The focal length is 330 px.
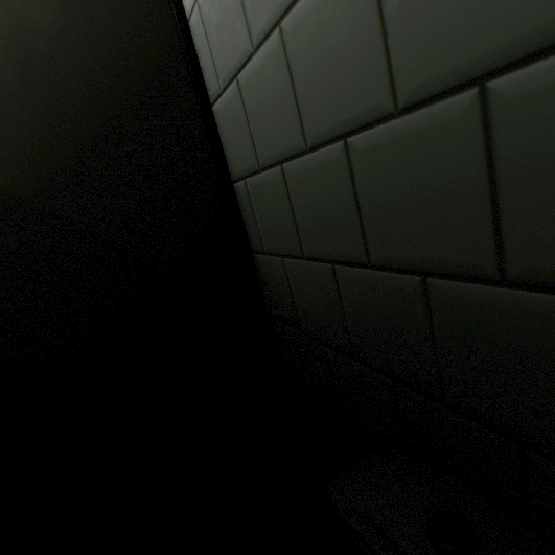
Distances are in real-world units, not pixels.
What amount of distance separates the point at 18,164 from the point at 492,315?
1.10m

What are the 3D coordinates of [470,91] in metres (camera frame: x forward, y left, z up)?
(0.39, -0.23, 0.22)

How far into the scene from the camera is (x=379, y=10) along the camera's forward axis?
0.45 metres

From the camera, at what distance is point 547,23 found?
1.02ft

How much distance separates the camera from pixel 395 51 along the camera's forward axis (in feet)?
1.49

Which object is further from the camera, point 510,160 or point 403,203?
point 403,203

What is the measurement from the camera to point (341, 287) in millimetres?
775

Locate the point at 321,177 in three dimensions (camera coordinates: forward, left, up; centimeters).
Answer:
(70, -9, 21)

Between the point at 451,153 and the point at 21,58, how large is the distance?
104cm

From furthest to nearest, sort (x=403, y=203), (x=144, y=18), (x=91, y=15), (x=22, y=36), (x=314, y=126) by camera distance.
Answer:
1. (x=144, y=18)
2. (x=91, y=15)
3. (x=22, y=36)
4. (x=314, y=126)
5. (x=403, y=203)

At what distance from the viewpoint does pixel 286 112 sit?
2.38 ft

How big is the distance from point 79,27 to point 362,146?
0.87m

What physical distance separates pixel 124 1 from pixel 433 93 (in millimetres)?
959

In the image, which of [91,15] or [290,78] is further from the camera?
[91,15]

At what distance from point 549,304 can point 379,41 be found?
42 cm

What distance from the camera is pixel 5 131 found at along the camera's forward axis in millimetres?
835

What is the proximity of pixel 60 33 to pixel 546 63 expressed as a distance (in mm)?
1083

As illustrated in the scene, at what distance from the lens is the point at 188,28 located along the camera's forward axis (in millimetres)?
989

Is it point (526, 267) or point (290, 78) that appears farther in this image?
point (290, 78)

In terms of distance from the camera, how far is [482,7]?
35 centimetres

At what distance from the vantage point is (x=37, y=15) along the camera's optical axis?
0.83 meters

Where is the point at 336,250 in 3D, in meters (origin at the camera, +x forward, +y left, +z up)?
(0.74, -0.13, 0.06)

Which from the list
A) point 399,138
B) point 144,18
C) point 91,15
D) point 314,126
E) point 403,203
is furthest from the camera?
point 144,18
